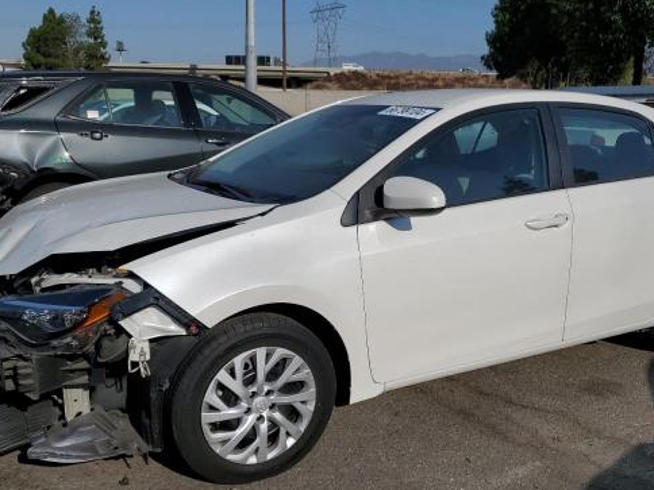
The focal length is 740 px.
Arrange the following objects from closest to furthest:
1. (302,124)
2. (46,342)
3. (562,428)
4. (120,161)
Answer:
(46,342) → (562,428) → (302,124) → (120,161)

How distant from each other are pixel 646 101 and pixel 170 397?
12.1 m

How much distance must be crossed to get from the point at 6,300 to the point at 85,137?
422 cm

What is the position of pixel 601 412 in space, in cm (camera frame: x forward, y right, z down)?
(391, 148, 90)

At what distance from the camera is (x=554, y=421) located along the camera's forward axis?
150 inches

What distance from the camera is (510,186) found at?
150 inches

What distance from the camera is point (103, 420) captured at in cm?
305

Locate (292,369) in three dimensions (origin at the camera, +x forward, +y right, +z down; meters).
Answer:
(3.17, -0.15, 0.53)

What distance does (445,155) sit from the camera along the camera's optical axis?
12.1 ft

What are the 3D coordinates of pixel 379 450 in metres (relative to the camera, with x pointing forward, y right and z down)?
(3.52, 0.25, 0.98)

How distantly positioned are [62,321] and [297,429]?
1.08 meters

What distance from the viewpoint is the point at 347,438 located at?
366 cm

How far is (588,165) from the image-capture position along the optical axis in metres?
4.06

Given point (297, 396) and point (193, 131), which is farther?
point (193, 131)

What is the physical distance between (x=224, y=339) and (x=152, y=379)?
323 mm

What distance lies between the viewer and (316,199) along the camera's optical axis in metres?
3.36

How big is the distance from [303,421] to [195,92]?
5137 mm

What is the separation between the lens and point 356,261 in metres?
3.28

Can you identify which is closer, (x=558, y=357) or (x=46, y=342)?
(x=46, y=342)

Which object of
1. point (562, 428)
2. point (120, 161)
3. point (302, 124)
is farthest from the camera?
point (120, 161)

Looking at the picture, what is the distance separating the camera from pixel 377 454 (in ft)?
11.4

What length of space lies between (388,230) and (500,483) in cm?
123

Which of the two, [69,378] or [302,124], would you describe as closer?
[69,378]
